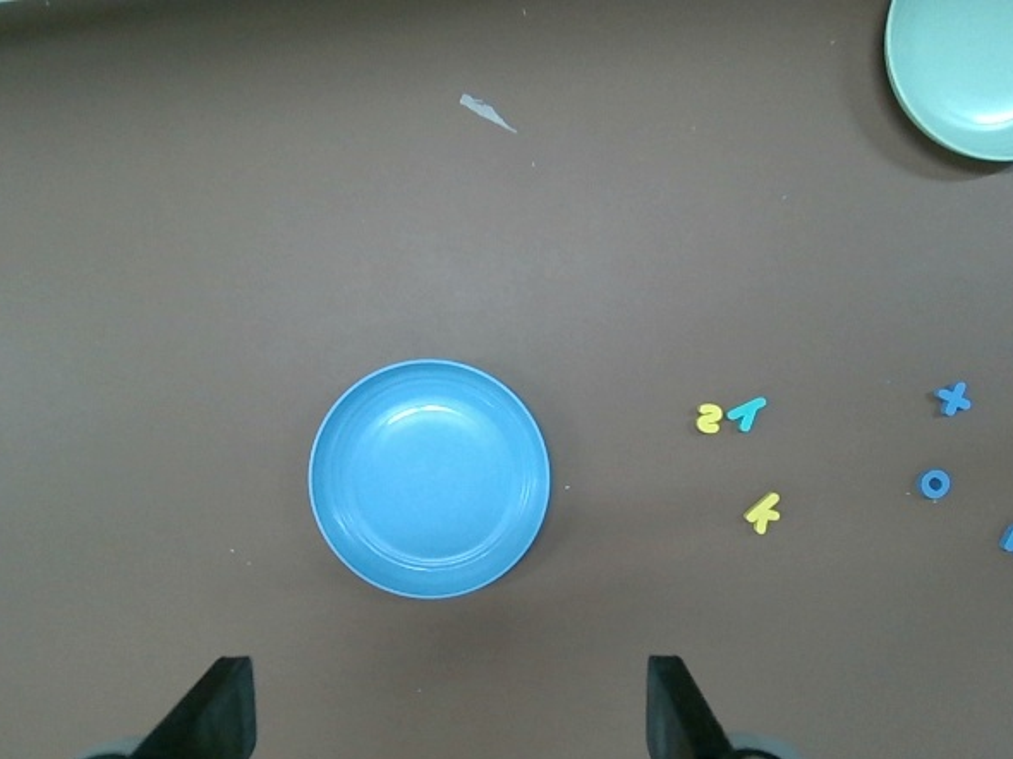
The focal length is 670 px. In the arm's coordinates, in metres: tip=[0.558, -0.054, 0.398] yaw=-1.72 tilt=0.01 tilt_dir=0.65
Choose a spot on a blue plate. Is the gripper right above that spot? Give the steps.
Blue plate: pixel (430, 464)
Spot straight below the gripper: (487, 456)
Gap right in the image: about -0.049 m
Gap up in the image: about -0.006 m
Image right, in the arm's axes = (cos(yaw), sin(yaw)) = (cos(-1.72), sin(-1.72)) = (-0.149, -0.989)
Image up, in the arm's axes = (-sin(yaw), cos(yaw)) = (0.989, -0.149)
Move = gap right * image right + gap up * image up = -0.049 * (-0.149, -0.989) + (-0.006) * (0.989, -0.149) = (0.001, 0.049) m
Target = tip + move = (0.558, -0.054) + (0.001, 0.049) = (0.559, -0.005) m
Length of the move = sqrt(0.001^2 + 0.049^2) = 0.049 m
Lined up (within 0.02 m)? 0.049 >= 0.02, so no
